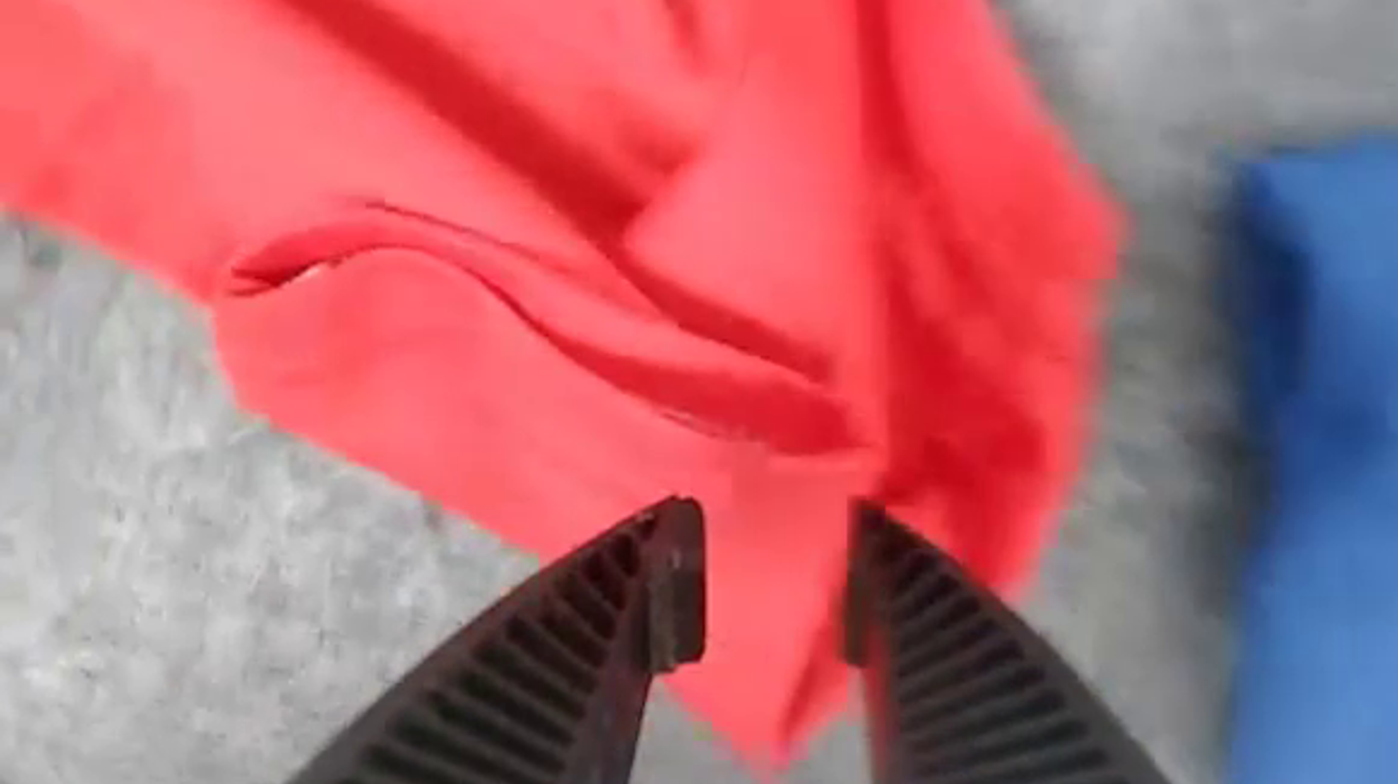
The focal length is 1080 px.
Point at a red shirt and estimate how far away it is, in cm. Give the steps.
Location: (557, 140)
Edge pixels: (150, 271), (1112, 271)
Size in the image = 1112 - 150 = 962 px
True size ≈ 16.3 cm
Depth = focal length · true size / size in the image = 1080 · 16.3 / 962 = 18.3 cm
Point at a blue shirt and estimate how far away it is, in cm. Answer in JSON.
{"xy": [1396, 503], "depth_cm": 18.2}
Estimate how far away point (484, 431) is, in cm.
17.7
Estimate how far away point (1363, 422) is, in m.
0.179
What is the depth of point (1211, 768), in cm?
22.2
